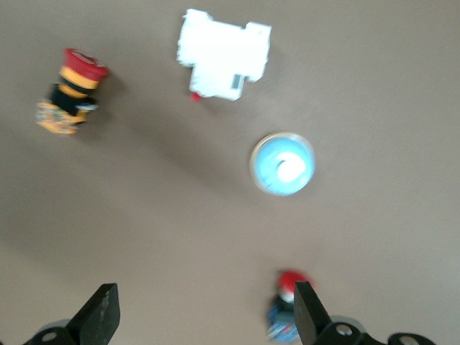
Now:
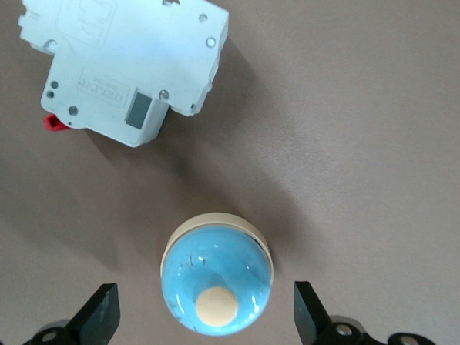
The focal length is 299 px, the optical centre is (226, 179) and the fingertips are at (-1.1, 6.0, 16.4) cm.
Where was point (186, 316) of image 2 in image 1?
[272, 182]
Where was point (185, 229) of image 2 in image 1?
[263, 142]
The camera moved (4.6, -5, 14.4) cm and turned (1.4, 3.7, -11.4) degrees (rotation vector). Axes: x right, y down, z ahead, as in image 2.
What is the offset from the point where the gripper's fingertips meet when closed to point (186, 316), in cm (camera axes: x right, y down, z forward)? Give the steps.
Match in image 1: (272, 182)
Lens distortion: small
Corrected for the turn = (272, 182) rotated by (-1.4, -3.7, 11.4) degrees = (250, 196)
Parallax in y = 196 - 316 = -120 px
Pixels from centre = 196 - 179 = 17 px
Depth = (focal length * move down - pixels from centre * move ahead) / parallax = (299 * (-5) - 17 * 14.4) / (-120) = (-1495 - 244.8) / (-120) = -1739.8 / (-120) = 14.5 cm
Right of the camera = (x - centre x) * depth / focal length = (186 - 226) * 14.5 / 299 = -1.9 cm
Down from the camera = (y - centre y) * depth / focal length = (316 - 179) * 14.5 / 299 = 6.6 cm
Offset = (right, down, depth) - fingertips = (-1.9, 6.6, 14.5) - (-1.1, 6.0, 16.4) = (-0.8, 0.6, -1.9) cm
Between the fingers? yes
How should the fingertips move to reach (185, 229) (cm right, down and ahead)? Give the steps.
Match in image 1: (263, 142)
Lens distortion: small
Corrected for the turn = (263, 142) rotated by (-1.4, -3.7, 11.4) degrees = (249, 156)
Parallax in y = 156 - 229 = -73 px
Pixels from centre = 156 - 179 = -23 px
Depth = (focal length * move down - pixels from centre * move ahead) / parallax = (299 * (-5) - (-23) * 14.4) / (-73) = (-1495 - (-331.2)) / (-73) = -1163.8 / (-73) = 15.9 cm
Right of the camera = (x - centre x) * depth / focal length = (185 - 226) * 15.9 / 299 = -2.2 cm
Down from the camera = (y - centre y) * depth / focal length = (229 - 179) * 15.9 / 299 = 2.7 cm
Offset = (right, down, depth) - fingertips = (-2.2, 2.7, 15.9) - (-1.1, 6.0, 16.4) = (-1.1, -3.3, -0.5) cm
Between the fingers? no
